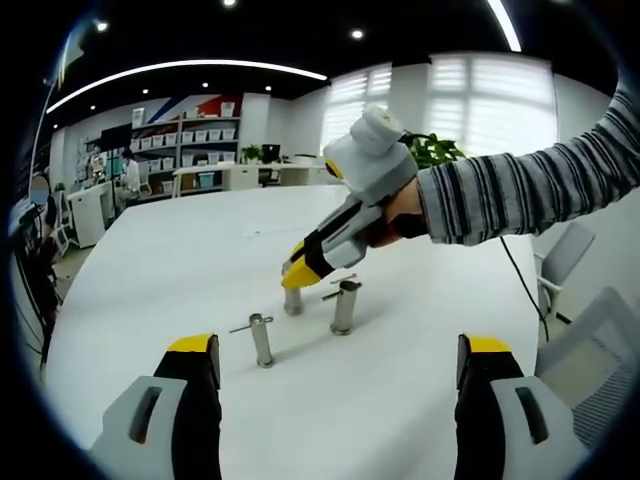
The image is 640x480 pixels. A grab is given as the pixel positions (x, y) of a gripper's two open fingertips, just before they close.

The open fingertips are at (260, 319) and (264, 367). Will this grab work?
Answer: Yes

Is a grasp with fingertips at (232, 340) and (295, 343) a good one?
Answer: Yes

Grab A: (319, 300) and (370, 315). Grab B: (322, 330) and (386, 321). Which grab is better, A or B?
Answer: A

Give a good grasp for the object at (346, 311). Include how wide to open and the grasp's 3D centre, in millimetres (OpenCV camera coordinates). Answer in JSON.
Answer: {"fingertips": [[328, 297], [362, 317]], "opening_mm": 48, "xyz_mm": [11, 67, 222]}

